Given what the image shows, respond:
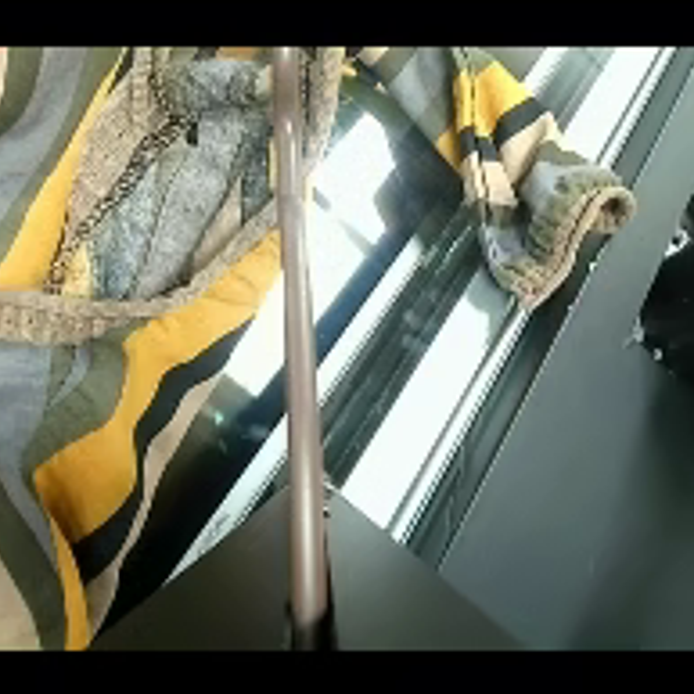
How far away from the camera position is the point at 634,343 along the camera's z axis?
1.680 feet

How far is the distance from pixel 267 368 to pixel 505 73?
0.828 ft

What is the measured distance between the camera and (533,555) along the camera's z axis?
0.42m

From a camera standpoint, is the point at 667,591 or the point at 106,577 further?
the point at 667,591

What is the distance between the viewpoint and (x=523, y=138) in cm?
51.7

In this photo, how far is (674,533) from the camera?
18.90 inches

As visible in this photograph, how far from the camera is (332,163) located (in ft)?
1.51

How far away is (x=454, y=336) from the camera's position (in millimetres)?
456

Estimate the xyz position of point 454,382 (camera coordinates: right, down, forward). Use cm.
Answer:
(5.5, 1.8, 44.4)

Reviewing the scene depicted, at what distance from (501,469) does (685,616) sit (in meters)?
0.14

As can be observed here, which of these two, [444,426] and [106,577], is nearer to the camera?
[106,577]

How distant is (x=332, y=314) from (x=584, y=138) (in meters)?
0.25

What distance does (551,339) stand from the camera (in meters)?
0.47

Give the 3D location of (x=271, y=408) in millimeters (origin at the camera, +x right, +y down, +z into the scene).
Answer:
(-34, 27, 387)

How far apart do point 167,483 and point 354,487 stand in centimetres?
9.0

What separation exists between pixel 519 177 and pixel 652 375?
0.14 metres

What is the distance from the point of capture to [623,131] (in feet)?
1.95

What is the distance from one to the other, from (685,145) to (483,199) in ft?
0.52

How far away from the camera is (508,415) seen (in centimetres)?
44.1

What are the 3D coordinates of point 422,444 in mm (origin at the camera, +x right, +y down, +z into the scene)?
(36, 47, 420)

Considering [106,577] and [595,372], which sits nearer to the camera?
[106,577]
